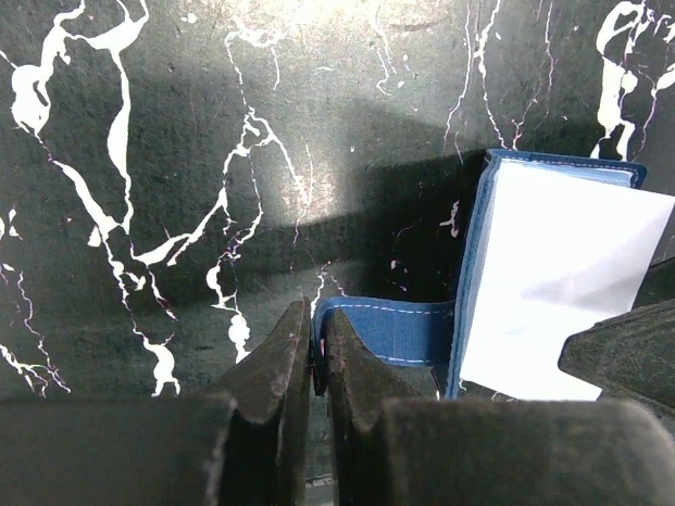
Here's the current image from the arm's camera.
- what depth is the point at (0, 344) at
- The depth is 17.4 cm.
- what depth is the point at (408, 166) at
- The depth is 18.7 cm.
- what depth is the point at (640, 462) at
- The depth is 3.1 cm.
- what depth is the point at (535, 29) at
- The depth is 18.0 cm.
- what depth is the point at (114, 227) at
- The depth is 16.8 cm.
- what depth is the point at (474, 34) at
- The depth is 17.5 cm.
